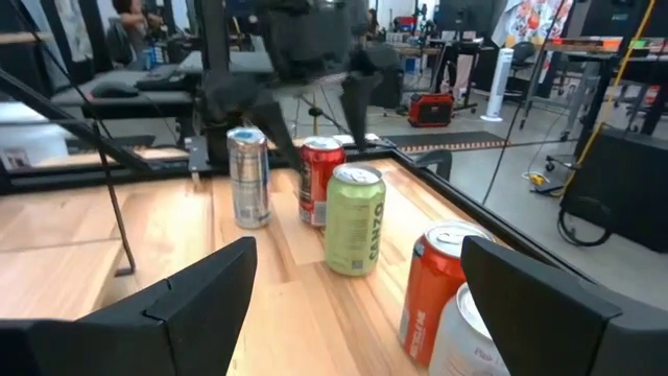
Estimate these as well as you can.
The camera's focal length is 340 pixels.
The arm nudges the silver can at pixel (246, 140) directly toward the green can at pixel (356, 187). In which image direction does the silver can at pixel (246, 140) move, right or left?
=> right
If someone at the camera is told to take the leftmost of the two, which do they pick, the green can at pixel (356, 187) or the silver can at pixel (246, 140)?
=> the silver can
